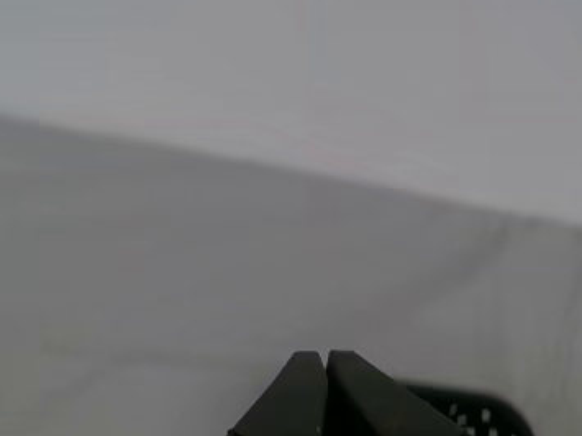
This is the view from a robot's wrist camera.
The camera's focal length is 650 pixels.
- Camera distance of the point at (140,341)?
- Roughly 40.9 cm from the viewpoint.
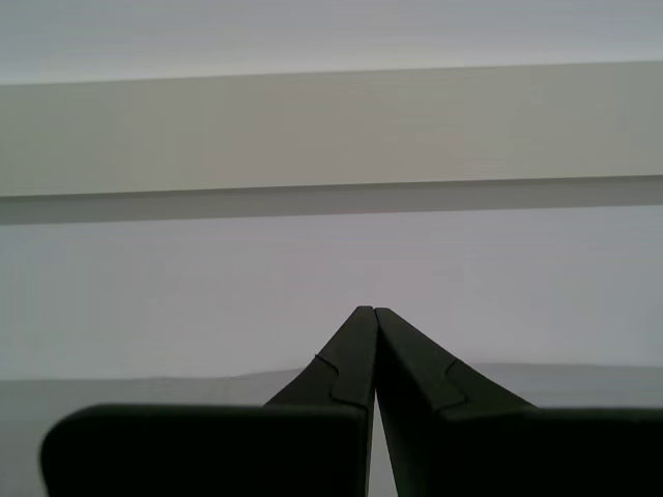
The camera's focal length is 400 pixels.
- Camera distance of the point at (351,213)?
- Roughly 43.2 cm from the viewpoint.
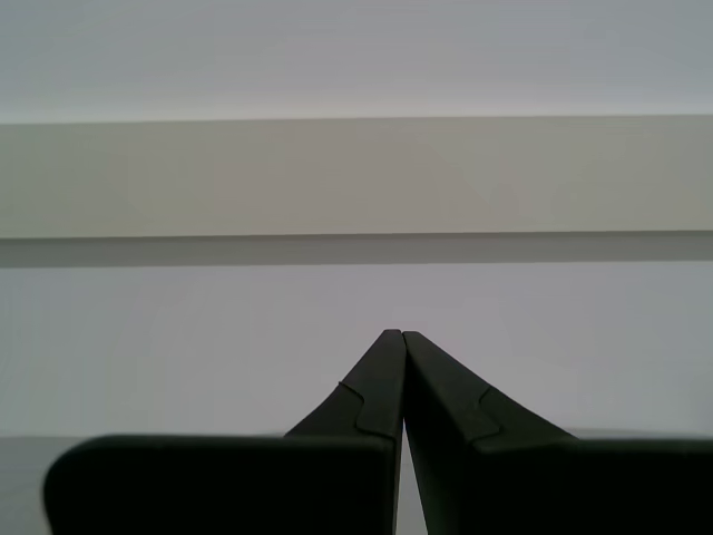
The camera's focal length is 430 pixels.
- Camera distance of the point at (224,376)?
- Roughly 46.6 cm from the viewpoint.
